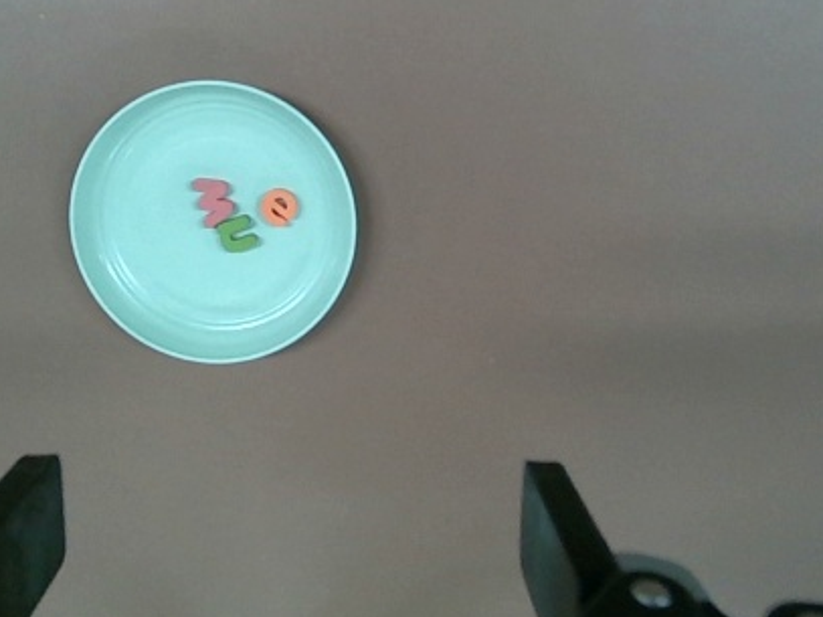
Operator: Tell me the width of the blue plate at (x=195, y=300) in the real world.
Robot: 199mm
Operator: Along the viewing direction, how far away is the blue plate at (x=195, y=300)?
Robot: 567mm
